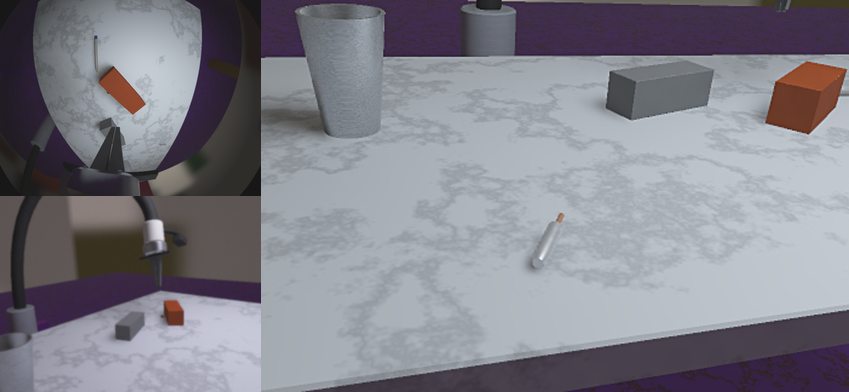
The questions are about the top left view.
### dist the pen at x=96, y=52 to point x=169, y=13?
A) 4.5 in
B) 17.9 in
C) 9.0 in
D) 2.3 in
C

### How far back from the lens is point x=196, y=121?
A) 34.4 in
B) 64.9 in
B

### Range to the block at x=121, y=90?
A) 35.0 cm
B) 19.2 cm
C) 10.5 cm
B

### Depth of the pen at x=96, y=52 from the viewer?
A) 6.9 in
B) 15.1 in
A

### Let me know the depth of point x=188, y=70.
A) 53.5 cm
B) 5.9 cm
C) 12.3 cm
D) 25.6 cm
D

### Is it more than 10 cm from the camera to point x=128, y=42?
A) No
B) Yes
B

